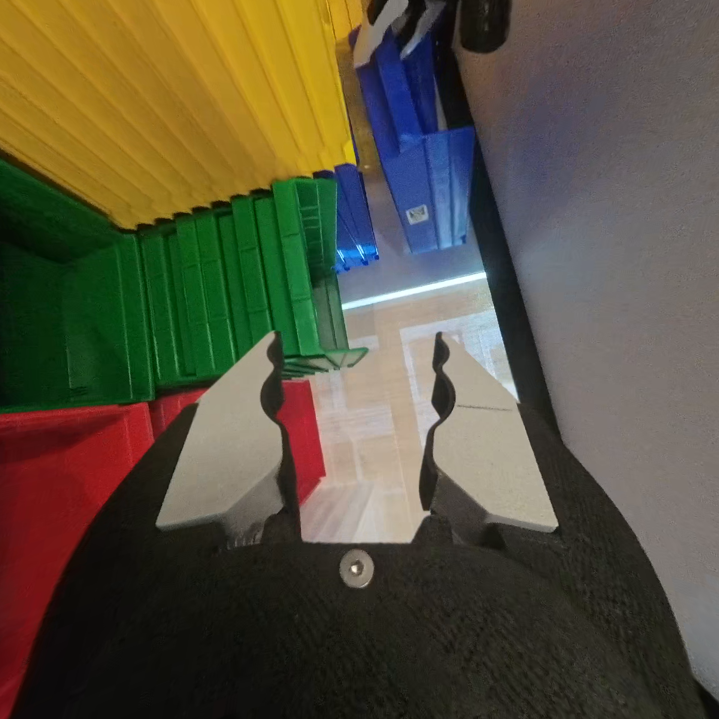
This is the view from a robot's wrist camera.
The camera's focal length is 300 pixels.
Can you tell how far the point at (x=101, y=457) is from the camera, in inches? 13.1 inches
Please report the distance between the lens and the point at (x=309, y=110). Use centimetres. 27.3 centimetres
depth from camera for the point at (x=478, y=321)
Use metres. 0.651 metres
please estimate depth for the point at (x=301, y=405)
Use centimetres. 63.8 centimetres
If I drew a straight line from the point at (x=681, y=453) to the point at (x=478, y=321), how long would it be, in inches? 15.6 inches
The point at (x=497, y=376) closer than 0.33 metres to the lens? No
